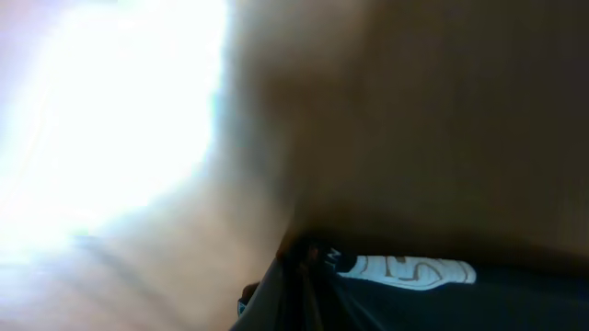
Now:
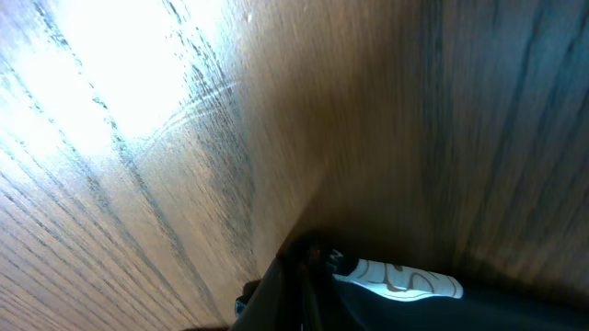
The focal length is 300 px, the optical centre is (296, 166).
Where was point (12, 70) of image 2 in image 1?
out of view
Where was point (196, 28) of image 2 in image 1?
out of view
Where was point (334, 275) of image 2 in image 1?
on the gripper
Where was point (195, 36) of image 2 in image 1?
out of view
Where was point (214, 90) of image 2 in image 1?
out of view
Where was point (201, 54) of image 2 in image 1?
out of view
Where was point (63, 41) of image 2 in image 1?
out of view
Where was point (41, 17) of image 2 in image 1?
out of view
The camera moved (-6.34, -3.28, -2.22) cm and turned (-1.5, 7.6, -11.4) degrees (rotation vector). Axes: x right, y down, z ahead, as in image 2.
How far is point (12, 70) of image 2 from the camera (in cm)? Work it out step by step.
Same point in image 1: out of view, so can't triangulate
Depth by eye ≈ 6.0 cm
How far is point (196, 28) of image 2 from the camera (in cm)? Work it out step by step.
Same point in image 1: out of view, so can't triangulate
Depth by eye ≈ 5.5 cm
